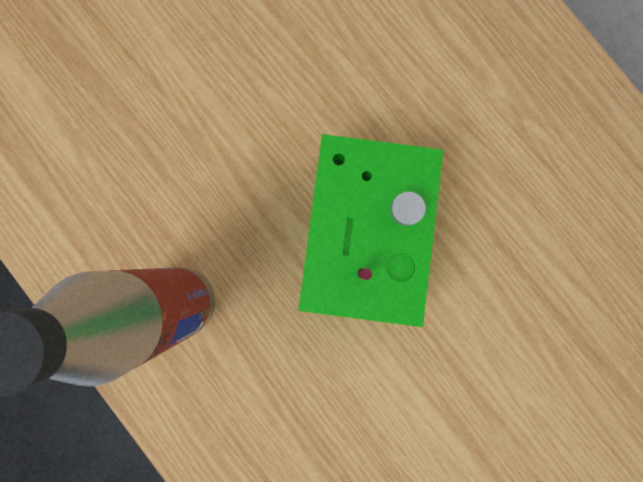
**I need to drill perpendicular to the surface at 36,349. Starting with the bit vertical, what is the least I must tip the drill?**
0 deg

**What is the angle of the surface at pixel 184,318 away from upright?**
0 deg

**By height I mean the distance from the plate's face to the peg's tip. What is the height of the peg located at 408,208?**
1 centimetre

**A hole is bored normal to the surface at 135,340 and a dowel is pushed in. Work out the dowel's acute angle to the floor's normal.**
67 deg

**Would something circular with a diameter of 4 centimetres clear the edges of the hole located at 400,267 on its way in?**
no

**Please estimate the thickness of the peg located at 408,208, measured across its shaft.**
2 centimetres

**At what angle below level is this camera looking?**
87 deg

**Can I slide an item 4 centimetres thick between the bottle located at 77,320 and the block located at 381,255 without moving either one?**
yes

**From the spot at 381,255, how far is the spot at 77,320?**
17 centimetres

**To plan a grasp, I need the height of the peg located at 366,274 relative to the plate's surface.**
2 centimetres

